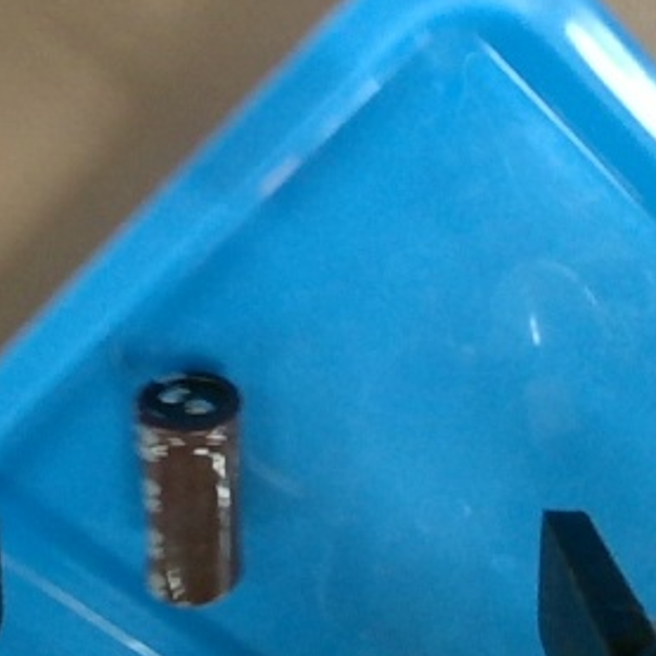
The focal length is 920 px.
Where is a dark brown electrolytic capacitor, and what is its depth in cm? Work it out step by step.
Position in the image: (190, 489)
Endpoints: (188, 372), (188, 605)
Size in pixels = 605 − 372 = 233 px
Physical size ≈ 6.7 cm
Depth = focal length × physical size / size in pixels = 920 × 6.7 / 233 = 26.5 cm
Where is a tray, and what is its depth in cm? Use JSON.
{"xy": [626, 323], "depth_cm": 26.0}
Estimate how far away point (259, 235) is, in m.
0.248
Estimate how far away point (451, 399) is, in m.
0.268
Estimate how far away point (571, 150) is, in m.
0.240
